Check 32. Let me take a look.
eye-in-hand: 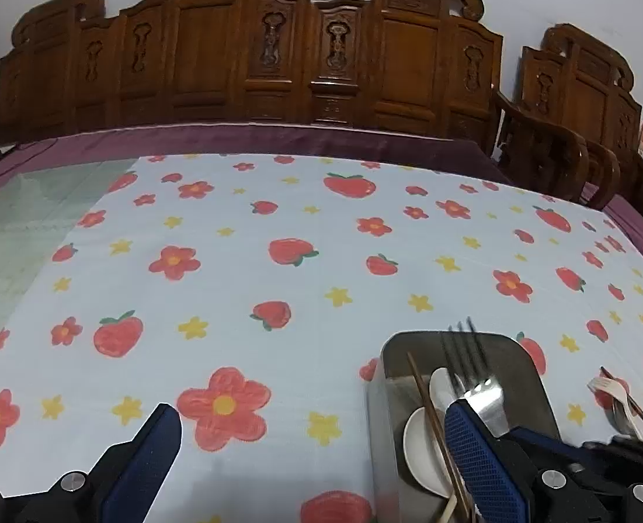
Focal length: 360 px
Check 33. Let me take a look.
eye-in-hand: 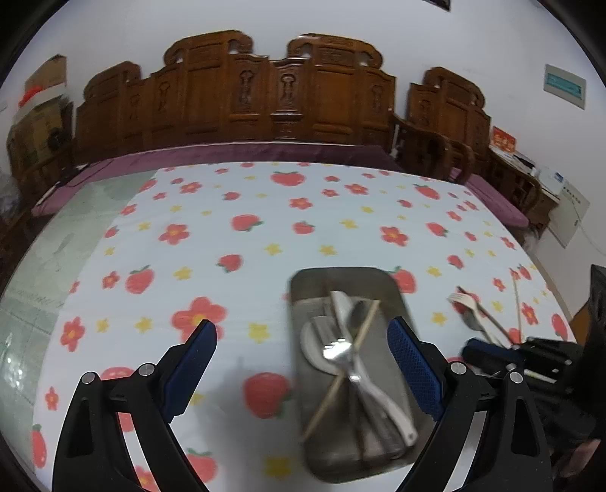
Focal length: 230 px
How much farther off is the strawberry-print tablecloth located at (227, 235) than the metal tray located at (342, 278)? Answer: 0.099 m.
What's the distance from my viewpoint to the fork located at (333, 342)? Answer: 0.220 m.
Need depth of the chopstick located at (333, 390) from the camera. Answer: 0.193 m.
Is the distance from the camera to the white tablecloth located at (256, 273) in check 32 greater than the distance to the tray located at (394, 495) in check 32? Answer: Yes.
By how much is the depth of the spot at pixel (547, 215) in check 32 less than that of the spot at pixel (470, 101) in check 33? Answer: 0.395 m.
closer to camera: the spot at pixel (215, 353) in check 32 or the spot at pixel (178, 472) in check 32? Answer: The spot at pixel (178, 472) in check 32.
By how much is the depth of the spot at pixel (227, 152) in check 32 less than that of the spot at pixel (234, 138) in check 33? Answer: 0.171 m.
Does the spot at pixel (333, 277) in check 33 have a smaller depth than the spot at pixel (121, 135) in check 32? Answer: Yes.
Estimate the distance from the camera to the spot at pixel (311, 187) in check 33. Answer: 0.499 m.
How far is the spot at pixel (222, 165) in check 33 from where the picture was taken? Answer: 0.564 m.
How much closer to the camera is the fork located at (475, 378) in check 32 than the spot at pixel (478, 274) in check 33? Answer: 0.097 m.
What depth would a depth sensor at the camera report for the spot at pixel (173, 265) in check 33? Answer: 0.305 m.
